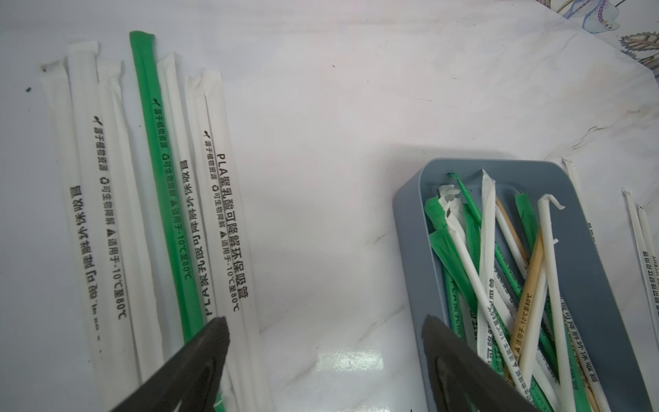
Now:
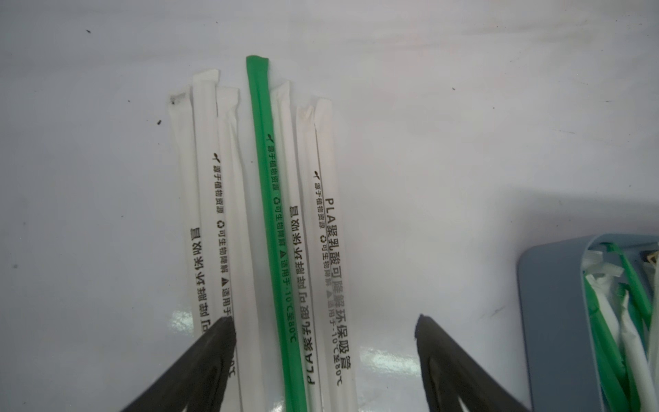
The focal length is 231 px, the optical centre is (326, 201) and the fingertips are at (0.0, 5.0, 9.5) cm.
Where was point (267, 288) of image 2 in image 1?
[158, 235]
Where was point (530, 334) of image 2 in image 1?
[403, 252]
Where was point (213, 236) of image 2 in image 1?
[96, 191]
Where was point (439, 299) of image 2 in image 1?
[329, 233]
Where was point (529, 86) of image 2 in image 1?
[395, 66]
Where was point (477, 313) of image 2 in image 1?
[362, 241]
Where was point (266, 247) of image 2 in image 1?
[157, 199]
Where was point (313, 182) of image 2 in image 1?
[203, 140]
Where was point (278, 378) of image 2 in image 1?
[173, 313]
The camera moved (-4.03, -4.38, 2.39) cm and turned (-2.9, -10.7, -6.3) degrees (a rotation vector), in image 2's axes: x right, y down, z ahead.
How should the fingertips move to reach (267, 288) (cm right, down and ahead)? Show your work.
Match in image 1: (158, 235)
Lens distortion: small
Corrected for the turn = (158, 235) rotated by (2.9, 10.7, 6.3) degrees = (215, 206)
Shift in y = 206 − 288 = -82 px
Pixels from centre = 206 − 201 = 5 px
Depth = (focal length × move down − pixels from centre × move ahead) ÷ shift = (231 × (-4.38) − 5 × 2.39) ÷ (-82) = (-1011.78 − 11.95) ÷ (-82) = -1023.73 ÷ (-82) = 12.5 cm
Right of the camera ≈ -3.2 cm
Down from the camera ≈ 4.4 cm
Offset = (right, down, depth) − fingertips = (-3.2, 4.4, 12.5) − (0.0, 5.0, 9.5) = (-3.2, -0.6, 3.0) cm
If I closed now, would that point be between the fingertips? no
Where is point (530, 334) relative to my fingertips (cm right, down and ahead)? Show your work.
Match in image 1: (403, 252)
Lens distortion: small
Corrected for the turn = (403, 252) rotated by (2.9, 10.7, 6.3) degrees = (447, 255)
Shift in x = 447 − 530 = -83 px
Pixels from centre = 447 − 326 = 121 px
Depth = (focal length × move right − pixels from centre × move ahead) ÷ shift = (231 × (-4.03) − 121 × 2.39) ÷ (-83) = (-930.93 − 289.19) ÷ (-83) = -1220.12 ÷ (-83) = 14.7 cm
Right of the camera ≈ 13.0 cm
Down from the camera ≈ 8.0 cm
Offset = (right, down, depth) − fingertips = (13.0, 8.0, 14.7) − (0.0, 5.0, 9.5) = (13.0, 3.0, 5.2) cm
If I closed now, would that point be between the fingertips? no
